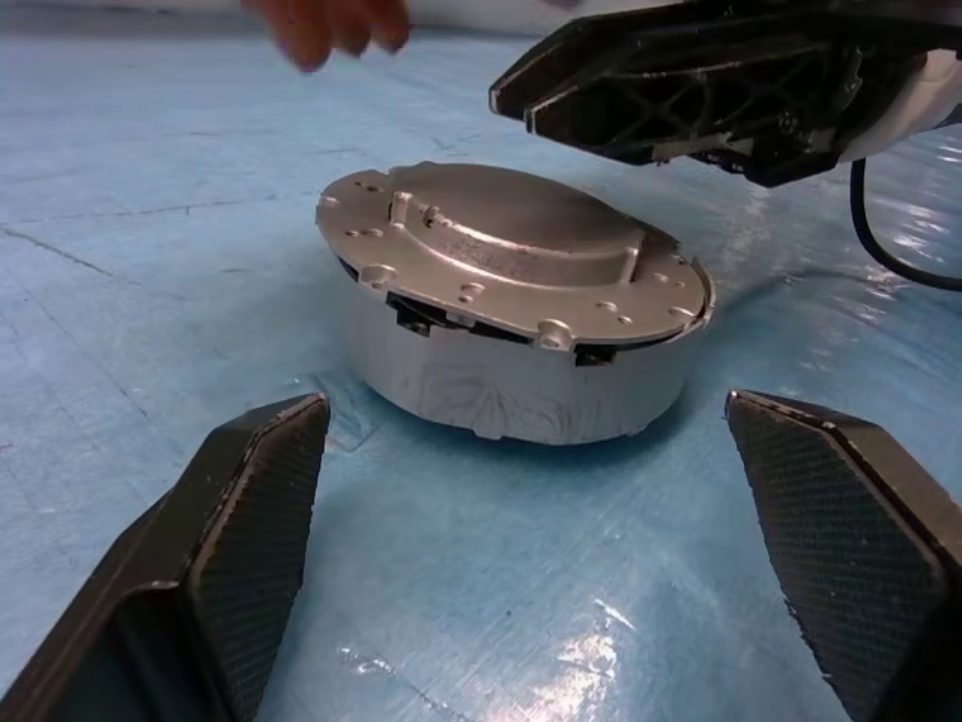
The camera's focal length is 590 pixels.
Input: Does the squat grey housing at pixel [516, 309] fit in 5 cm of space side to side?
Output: No
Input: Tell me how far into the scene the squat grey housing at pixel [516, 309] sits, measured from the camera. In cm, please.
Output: 11.2 cm
